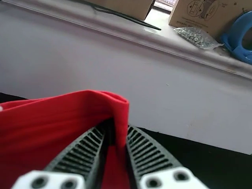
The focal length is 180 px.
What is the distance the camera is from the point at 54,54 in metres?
0.40

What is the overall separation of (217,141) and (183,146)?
0.10 meters

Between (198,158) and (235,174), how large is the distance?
107mm

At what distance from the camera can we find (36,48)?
39.1cm

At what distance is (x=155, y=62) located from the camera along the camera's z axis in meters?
0.39

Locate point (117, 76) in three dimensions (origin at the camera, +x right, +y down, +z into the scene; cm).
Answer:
(-3.3, -4.2, 41.3)

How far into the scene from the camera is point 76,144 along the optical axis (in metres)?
0.10

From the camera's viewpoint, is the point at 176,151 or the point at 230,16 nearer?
the point at 230,16

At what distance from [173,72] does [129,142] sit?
12.50 inches

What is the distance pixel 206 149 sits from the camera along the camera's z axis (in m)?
0.52

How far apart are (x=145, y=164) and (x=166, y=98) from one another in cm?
35.8

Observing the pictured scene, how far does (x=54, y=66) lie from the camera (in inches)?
16.28

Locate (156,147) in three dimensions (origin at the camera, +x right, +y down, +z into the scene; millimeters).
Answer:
(14, 30, 100)

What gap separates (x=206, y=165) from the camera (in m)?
0.48

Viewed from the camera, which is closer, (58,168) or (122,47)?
(58,168)

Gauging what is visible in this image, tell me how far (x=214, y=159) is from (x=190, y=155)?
7.4 cm

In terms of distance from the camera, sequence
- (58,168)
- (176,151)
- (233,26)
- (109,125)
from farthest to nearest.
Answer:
1. (176,151)
2. (233,26)
3. (109,125)
4. (58,168)

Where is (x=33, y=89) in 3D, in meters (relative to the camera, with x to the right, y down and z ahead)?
(-0.250, -0.013, 0.455)

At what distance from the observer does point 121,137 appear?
0.12m

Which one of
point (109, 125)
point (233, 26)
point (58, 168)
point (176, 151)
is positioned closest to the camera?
point (58, 168)

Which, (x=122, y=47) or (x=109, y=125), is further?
(x=122, y=47)

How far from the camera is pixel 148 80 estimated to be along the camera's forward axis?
0.41 metres

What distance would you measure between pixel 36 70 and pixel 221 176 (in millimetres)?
532
